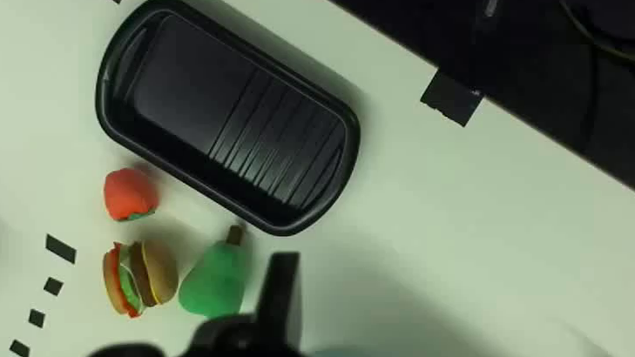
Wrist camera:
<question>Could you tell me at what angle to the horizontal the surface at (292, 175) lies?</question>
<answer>8°</answer>
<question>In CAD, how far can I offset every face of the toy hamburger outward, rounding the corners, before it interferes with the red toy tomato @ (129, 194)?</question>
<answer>2.7 cm</answer>
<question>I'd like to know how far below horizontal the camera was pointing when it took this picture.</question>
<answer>70°</answer>
